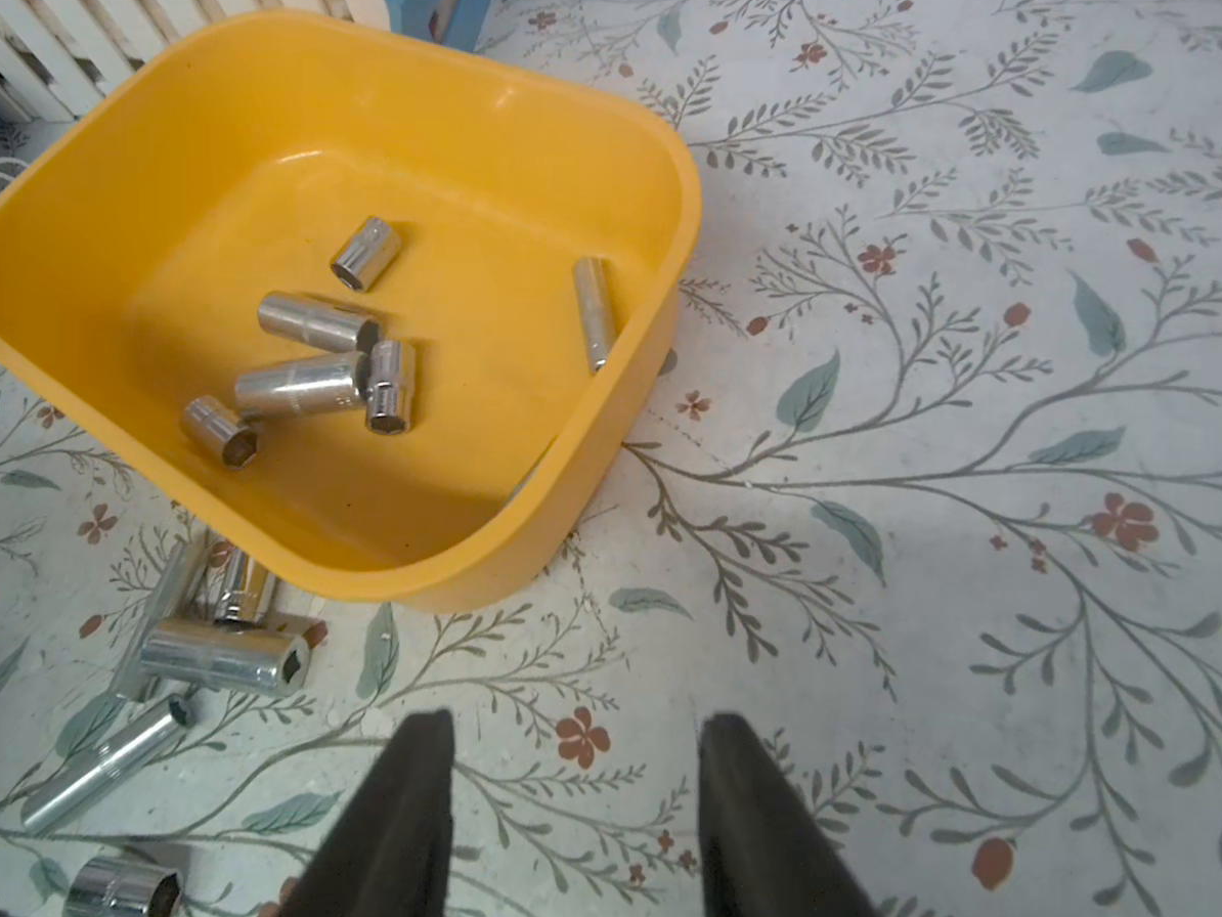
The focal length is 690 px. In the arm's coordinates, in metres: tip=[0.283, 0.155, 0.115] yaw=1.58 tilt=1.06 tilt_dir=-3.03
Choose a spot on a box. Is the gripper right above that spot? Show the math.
Box: at (342, 117)
Going straight down, the gripper lands at: (643, 806)
Gap right in the picture ≈ -0.120 m
Gap up in the picture ≈ 0.247 m
Picture right, in the arm's axes = (cos(yaw), sin(yaw)) = (cos(1.58), sin(1.58)) = (-0.009, 1.000)
Picture up, in the arm's axes = (-sin(yaw), cos(yaw)) = (-1.000, -0.009)
Move = gap right * picture right + gap up * picture up = -0.120 * (-0.009, 1.000) + 0.247 * (-1.000, -0.009) = (-0.246, -0.122) m
New position = tip + move = (0.283, 0.155) + (-0.246, -0.122) = (0.037, 0.033) m
Length of the move = sqrt((-0.246)^2 + (-0.122)^2) = 0.275 m
Lined up (within 0.02 m)? 0.275 >= 0.02, so no
